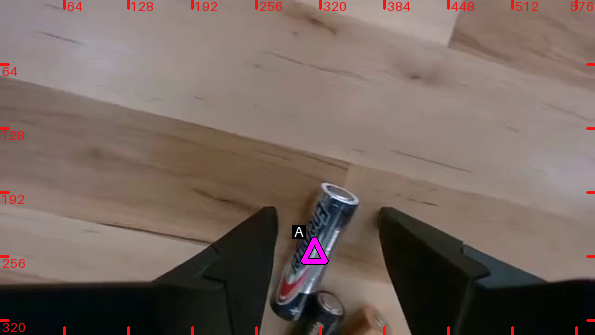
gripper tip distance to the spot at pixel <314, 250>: 0.6 in
